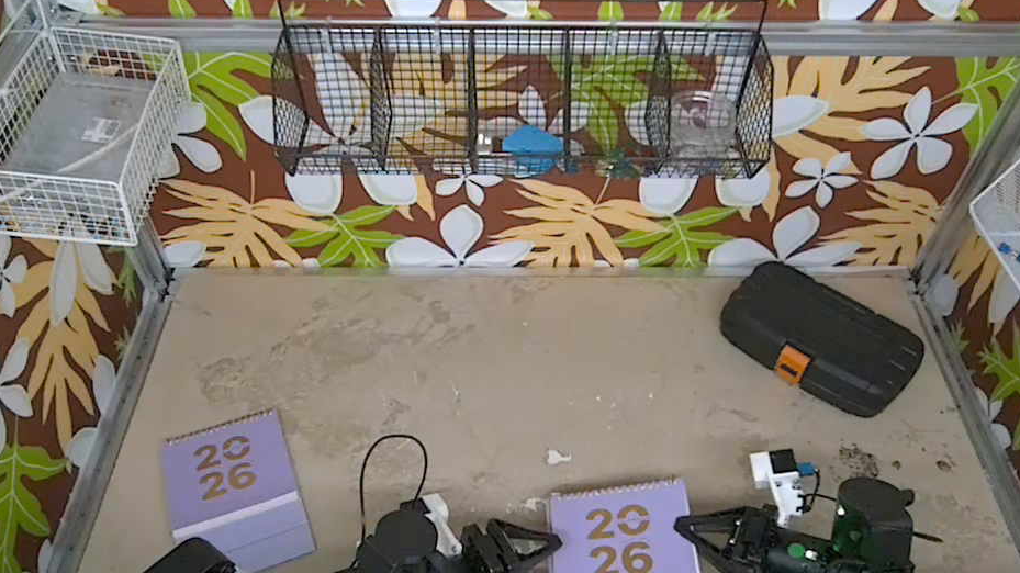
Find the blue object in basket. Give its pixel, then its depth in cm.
(536, 152), 95.6 cm
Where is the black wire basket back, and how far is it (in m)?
(381, 86), 0.988 m
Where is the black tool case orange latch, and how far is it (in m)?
(849, 355), 1.061 m
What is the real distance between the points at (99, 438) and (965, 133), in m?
1.246
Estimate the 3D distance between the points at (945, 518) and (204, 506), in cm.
90.1
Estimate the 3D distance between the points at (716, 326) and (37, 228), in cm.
85.9
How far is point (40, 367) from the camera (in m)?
0.972
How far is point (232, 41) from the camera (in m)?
0.951
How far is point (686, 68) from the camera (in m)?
0.973
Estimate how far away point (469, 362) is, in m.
1.132
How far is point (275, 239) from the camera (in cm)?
123.5
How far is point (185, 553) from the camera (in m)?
0.523
